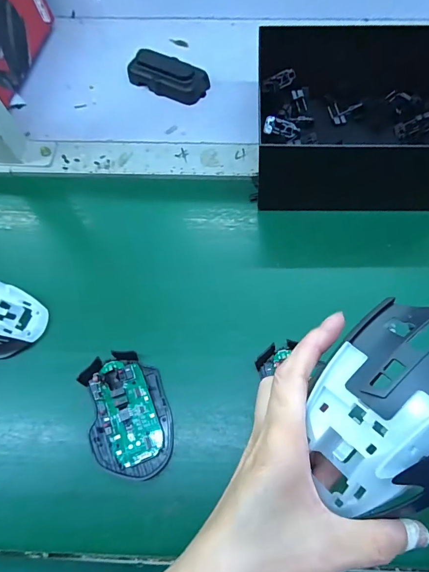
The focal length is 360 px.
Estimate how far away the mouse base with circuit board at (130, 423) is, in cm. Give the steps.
Opposite edges: (114, 351), (141, 480)
Real size ≈ 12.2 cm
Size in the image = √((141 − 114)² + (480 − 351)²) = 132 px
Distance = focal length × real size / size in the image = 360 × 12.2 / 132 = 33.3 cm
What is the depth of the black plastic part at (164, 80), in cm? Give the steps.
Opposite edges: (130, 61), (206, 94)
Real size ≈ 10.8 cm
Size in the image = √((206 − 130)² + (94 − 61)²) = 83 px
Distance = focal length × real size / size in the image = 360 × 10.8 / 83 = 46.8 cm
